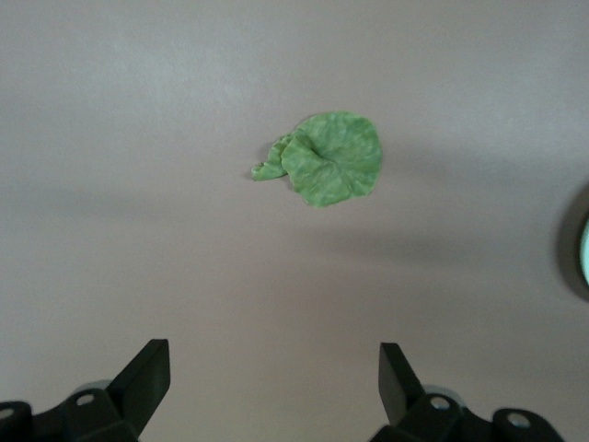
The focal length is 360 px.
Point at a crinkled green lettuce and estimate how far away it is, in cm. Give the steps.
Pixel: (329, 157)
Endpoints: (253, 178), (379, 144)
Span in the image = √((379 - 253)² + (178 - 144)²) = 131 px
Actual span ≈ 14.7 cm
Distance from the camera = focal length × actual span / span in the image = 360 × 14.7 / 131 = 40.4 cm
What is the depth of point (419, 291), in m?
0.455
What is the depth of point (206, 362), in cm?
49.3
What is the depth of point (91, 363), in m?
0.499
